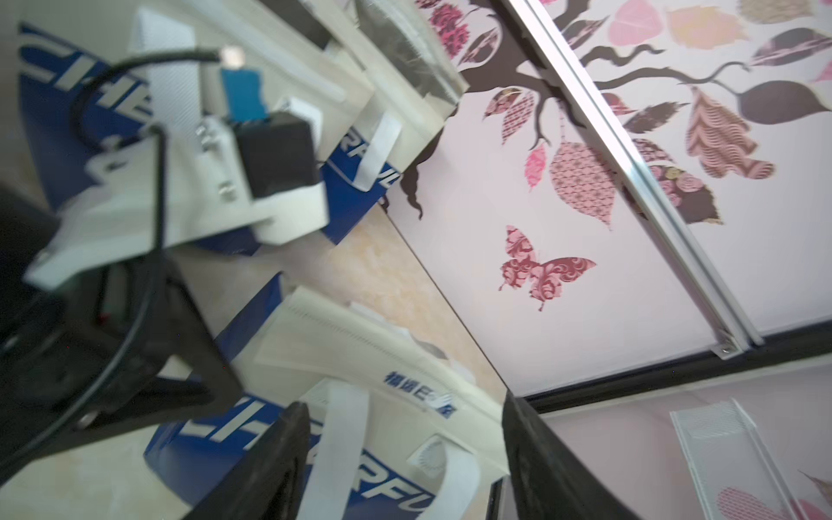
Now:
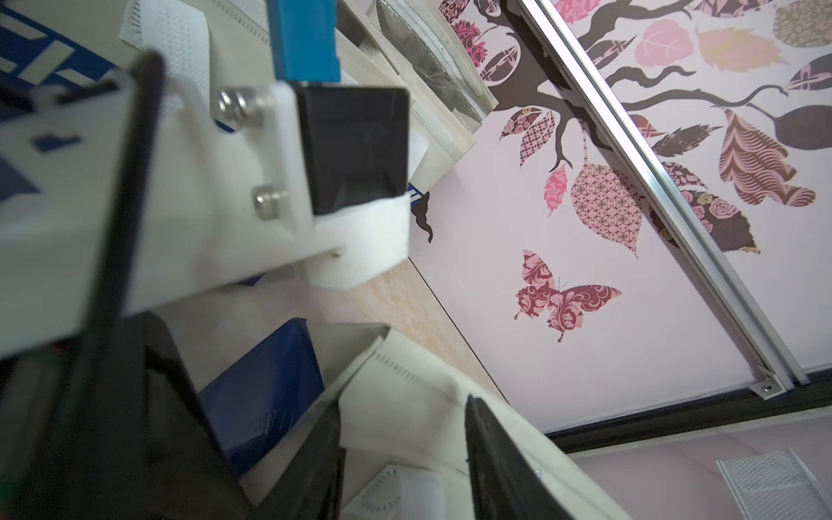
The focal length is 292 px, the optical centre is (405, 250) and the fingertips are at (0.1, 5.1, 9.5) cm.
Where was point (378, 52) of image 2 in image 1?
[343, 50]
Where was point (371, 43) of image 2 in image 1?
[337, 43]
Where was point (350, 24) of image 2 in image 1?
[317, 27]
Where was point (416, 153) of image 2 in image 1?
[388, 135]
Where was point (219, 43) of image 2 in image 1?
[209, 70]
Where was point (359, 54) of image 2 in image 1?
[320, 58]
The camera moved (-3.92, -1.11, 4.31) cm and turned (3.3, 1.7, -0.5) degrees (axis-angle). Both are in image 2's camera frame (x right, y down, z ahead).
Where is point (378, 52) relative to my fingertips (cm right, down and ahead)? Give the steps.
Same point in image 1: (343, 50)
Lens distortion: small
With the camera's turn undone = (343, 50) rotated by (-3.3, -1.7, 0.5) degrees = (338, 72)
Disparity in x = 338 - 378 = -40 px
Pixels from centre = 338 - 405 = -67 px
Depth = (focal length · move right - pixels from centre · move ahead) / disparity = (292 · (-3.92) - (-67) · 4.31) / (-40) = (-1144.64 - (-288.77)) / (-40) = -855.87 / (-40) = 21.4 cm
Right of the camera ≈ -2.0 cm
Down from the camera ≈ -13.6 cm
From the fingertips = (right, down, depth) - fingertips = (-2.0, -13.6, 21.4) - (0.1, 5.1, 9.5) = (-2.1, -18.7, 11.9) cm
If I closed now, would that point be between the fingertips? no
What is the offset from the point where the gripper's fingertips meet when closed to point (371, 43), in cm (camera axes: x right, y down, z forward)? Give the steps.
Same point in image 1: (337, 43)
Lens distortion: small
With the camera's turn undone = (337, 43) rotated by (-3.3, -1.7, 0.5) degrees = (332, 65)
Disparity in x = 332 - 371 = -39 px
Pixels from centre = 332 - 405 = -73 px
Depth = (focal length · move right - pixels from centre · move ahead) / disparity = (292 · (-3.92) - (-73) · 4.31) / (-39) = (-1144.64 - (-314.63)) / (-39) = -830.01 / (-39) = 21.3 cm
Right of the camera ≈ -2.5 cm
Down from the camera ≈ -14.1 cm
From the fingertips = (right, down, depth) - fingertips = (-2.5, -14.1, 21.3) - (0.1, 5.1, 9.5) = (-2.6, -19.2, 11.8) cm
If I closed now, would that point be between the fingertips? no
